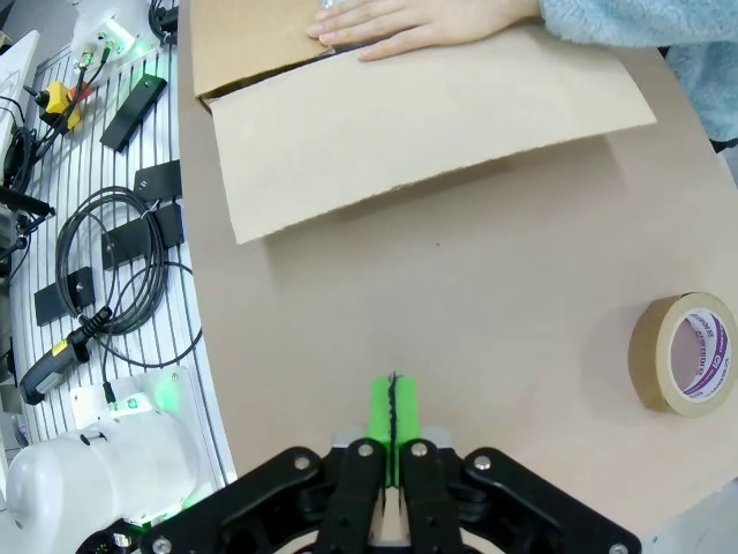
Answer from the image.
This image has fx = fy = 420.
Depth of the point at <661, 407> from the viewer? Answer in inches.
It's roughly 11.6 inches from the lens.

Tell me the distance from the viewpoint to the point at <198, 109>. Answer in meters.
Estimated at 0.424 meters.

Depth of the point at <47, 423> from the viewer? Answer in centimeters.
Roughly 55.0 centimeters from the viewpoint.

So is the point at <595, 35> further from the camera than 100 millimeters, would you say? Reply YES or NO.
YES

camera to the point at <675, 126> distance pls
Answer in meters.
About 0.341 meters from the camera.

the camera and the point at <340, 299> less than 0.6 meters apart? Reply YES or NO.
YES

